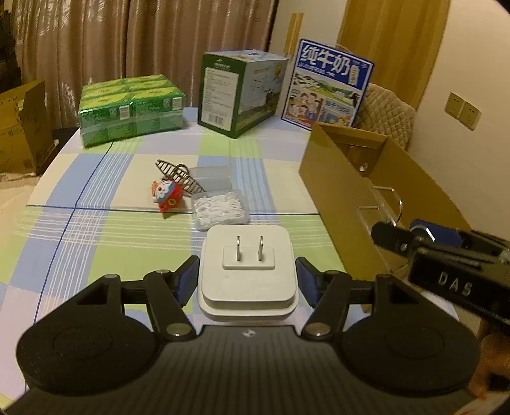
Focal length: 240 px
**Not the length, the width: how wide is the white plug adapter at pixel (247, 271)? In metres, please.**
Best guess: 0.051 m.

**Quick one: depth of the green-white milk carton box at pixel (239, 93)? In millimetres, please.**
Looks like 498 mm.

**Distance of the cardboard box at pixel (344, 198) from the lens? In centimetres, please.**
Its depth is about 34.4 cm.

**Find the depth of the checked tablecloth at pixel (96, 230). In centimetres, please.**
31.3 cm.

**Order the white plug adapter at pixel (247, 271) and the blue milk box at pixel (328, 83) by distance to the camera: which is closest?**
The white plug adapter, by the look of it.

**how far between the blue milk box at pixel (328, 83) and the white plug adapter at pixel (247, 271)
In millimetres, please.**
My estimate is 640 mm.

